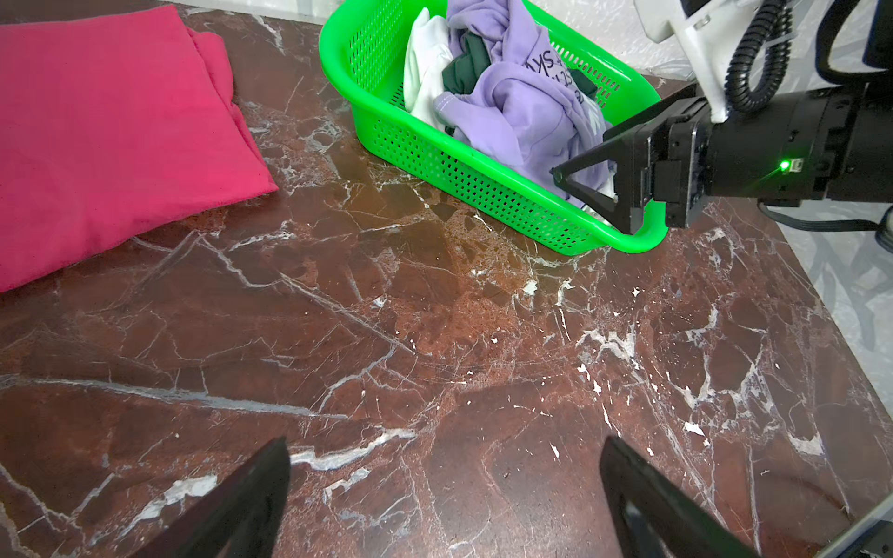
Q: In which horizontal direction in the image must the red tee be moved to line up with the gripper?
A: right
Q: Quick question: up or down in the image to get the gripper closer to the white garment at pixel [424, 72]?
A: up
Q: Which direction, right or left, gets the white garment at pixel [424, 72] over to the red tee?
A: left
